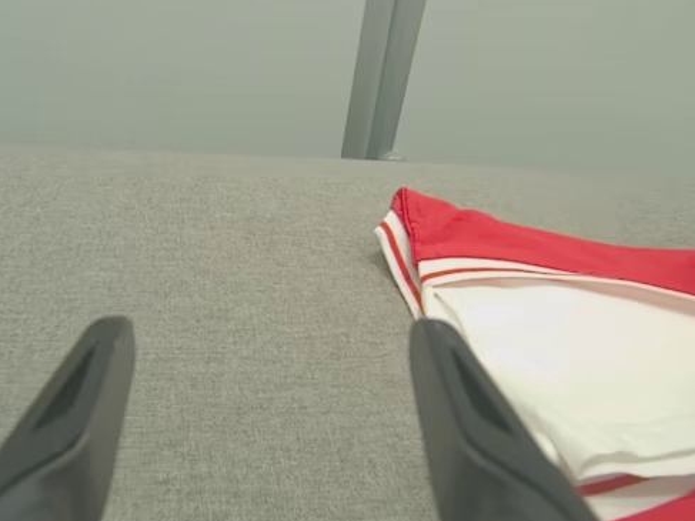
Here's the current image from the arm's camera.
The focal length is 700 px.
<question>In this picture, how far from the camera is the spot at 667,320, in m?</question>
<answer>Estimated at 0.312 metres.</answer>
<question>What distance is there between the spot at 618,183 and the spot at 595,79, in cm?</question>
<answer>Around 40.2 centimetres.</answer>
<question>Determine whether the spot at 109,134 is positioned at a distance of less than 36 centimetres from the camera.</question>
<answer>no</answer>
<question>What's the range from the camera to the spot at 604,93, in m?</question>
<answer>Approximately 0.895 metres.</answer>
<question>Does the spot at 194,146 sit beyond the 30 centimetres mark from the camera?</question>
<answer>yes</answer>
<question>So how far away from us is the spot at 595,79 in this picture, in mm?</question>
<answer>Close to 882 millimetres.</answer>
